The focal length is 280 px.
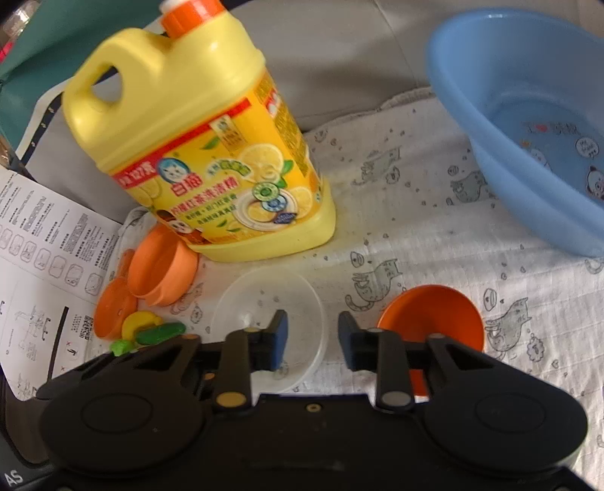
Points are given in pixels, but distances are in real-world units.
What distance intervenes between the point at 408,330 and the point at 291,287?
0.337ft

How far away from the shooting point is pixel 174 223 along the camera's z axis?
0.216m

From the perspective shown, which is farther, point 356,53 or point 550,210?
point 356,53

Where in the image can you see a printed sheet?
(41,257)

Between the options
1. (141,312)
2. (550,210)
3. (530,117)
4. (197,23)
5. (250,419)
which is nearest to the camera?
(250,419)

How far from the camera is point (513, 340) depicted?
0.481ft

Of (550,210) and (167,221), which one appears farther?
(167,221)

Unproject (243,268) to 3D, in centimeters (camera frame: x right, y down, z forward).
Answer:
(-6.6, 1.8, 26.1)

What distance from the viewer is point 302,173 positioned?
0.188m

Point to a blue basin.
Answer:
(529, 124)

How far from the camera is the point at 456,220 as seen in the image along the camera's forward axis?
0.659 ft

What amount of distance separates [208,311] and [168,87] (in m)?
0.200

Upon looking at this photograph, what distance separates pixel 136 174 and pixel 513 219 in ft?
0.941

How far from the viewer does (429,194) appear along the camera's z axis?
0.225 metres

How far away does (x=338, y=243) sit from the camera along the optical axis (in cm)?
23.6

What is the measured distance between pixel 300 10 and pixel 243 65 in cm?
17.2

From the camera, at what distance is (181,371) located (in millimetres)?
65

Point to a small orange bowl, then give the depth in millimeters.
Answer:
[430,313], 162 millimeters

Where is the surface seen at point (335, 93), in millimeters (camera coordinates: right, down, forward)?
(23, -163, 260)

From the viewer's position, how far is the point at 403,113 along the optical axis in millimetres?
240
